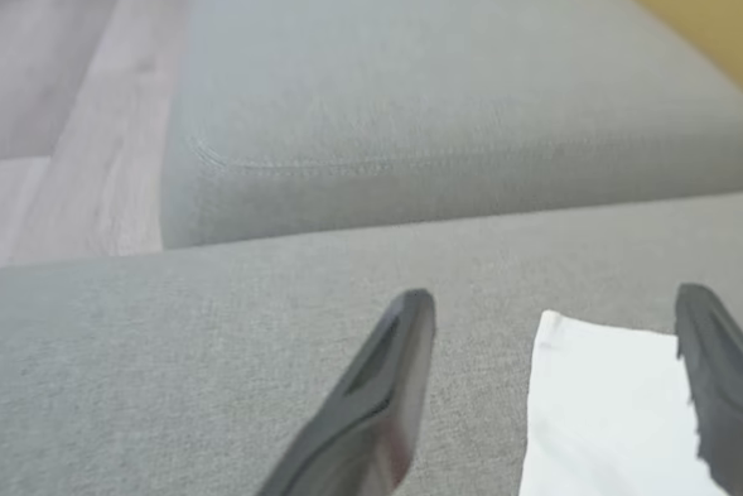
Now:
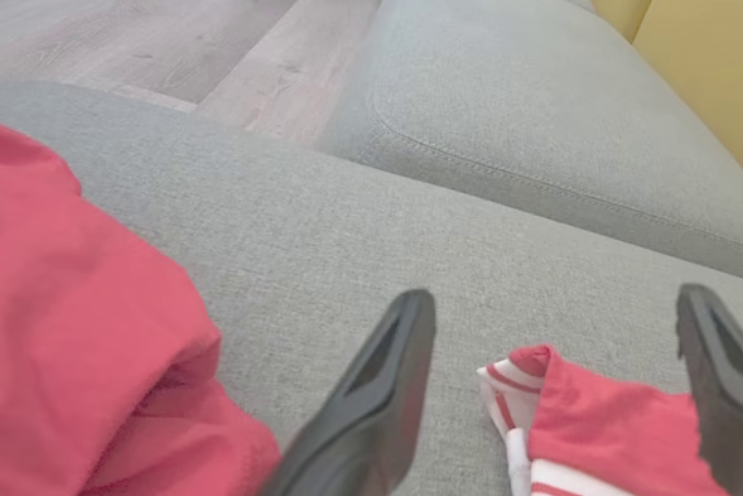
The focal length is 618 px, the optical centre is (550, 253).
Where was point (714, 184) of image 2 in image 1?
[639, 72]
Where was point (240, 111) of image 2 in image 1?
[102, 145]
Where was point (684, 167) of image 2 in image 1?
[597, 64]
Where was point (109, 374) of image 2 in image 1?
out of view
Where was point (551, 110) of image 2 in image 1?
[416, 53]
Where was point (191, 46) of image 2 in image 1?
[22, 85]
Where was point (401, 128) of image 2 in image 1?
[233, 157]
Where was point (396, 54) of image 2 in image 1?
[208, 48]
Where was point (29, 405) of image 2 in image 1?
out of view
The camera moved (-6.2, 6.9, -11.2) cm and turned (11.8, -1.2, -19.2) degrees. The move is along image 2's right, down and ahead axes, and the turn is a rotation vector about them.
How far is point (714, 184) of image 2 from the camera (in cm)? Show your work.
Match in image 1: (639, 72)
Lens distortion: small
Without the rotation = (639, 72) rotated by (-11.8, 1.2, 19.2) degrees = (681, 241)
Disparity in y = 241 − 184 = 57 px
Pixels from centre = 241 − 253 = -12 px
Depth = (focal length × move down − pixels from centre × move ahead) / disparity = (618 × 6.9 − (-12) × (-11.2)) / 57 = (4264.2 − 134.4) / 57 = 4129.8 / 57 = 72.5 cm
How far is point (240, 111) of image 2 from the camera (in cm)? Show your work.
Match in image 1: (102, 145)
Lens distortion: too large to triangulate
Estimated depth ≈ 116.6 cm
